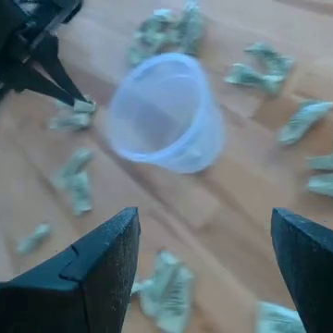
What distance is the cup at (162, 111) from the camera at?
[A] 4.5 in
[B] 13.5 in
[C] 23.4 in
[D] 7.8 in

[B]

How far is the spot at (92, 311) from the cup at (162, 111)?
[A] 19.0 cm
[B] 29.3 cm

[B]

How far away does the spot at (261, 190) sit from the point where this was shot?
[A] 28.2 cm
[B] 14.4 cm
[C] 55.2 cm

[A]

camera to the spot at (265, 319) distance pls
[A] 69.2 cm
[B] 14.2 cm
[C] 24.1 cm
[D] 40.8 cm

[C]

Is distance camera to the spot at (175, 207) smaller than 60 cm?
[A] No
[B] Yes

[B]

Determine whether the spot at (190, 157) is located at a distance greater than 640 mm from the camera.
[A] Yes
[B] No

[B]

